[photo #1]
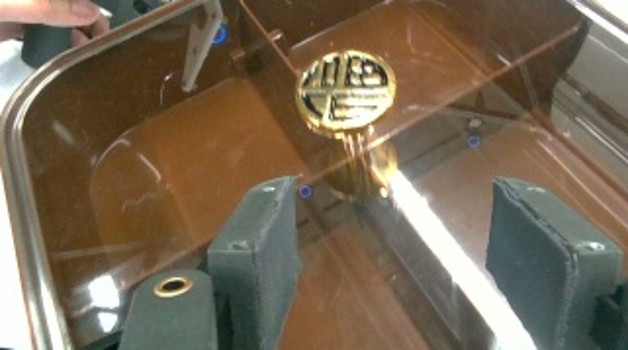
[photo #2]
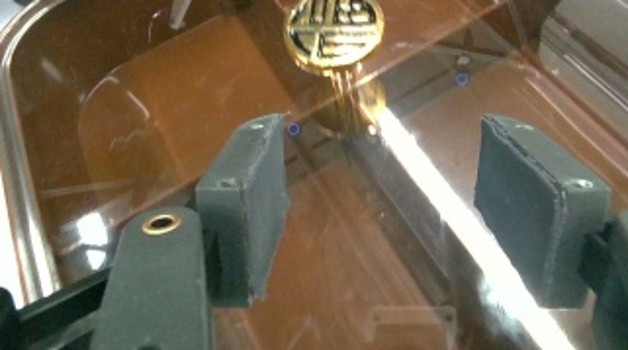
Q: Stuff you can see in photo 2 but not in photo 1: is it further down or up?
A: Down
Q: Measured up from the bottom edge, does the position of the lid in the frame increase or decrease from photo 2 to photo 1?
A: Decrease
